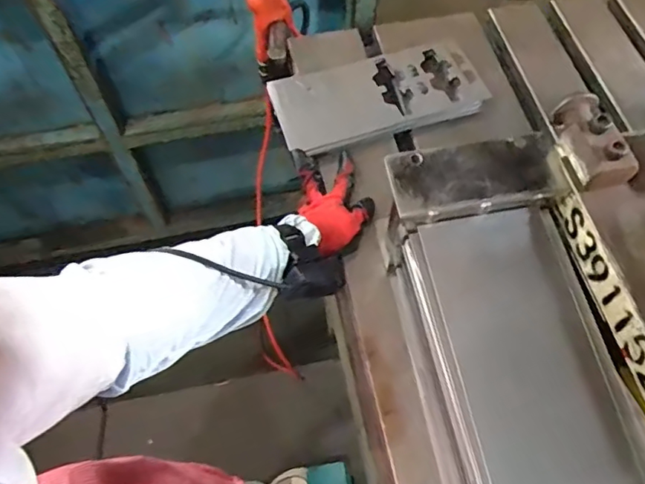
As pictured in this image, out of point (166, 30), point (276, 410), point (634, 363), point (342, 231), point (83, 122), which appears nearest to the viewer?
point (634, 363)

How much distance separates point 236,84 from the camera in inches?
47.77

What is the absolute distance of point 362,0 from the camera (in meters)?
1.044

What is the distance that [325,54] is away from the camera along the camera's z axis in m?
0.764

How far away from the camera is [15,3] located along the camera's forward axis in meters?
0.922

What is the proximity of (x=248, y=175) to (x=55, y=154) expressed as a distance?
507 mm

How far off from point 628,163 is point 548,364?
0.191 metres

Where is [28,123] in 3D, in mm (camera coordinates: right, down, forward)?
(-648, -261, 1191)

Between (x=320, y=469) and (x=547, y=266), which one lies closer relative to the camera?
(x=547, y=266)

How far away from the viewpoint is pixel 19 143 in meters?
1.229

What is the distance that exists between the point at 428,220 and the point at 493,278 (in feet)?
0.265

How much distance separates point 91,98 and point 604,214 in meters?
1.034

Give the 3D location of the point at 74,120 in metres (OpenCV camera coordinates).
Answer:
(-0.549, -0.269, 1.197)

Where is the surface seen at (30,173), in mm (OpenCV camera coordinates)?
(-715, -169, 1325)

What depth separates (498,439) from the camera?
1.564 ft

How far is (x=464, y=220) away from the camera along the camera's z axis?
515 mm

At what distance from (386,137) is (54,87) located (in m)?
0.781

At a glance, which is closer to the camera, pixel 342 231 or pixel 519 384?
pixel 519 384

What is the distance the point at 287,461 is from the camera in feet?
4.489

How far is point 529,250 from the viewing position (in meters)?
0.493

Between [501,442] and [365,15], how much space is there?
0.880m

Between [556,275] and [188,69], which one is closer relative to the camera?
[556,275]

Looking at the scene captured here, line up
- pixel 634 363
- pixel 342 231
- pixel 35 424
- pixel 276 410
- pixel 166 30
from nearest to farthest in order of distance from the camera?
1. pixel 35 424
2. pixel 634 363
3. pixel 342 231
4. pixel 166 30
5. pixel 276 410
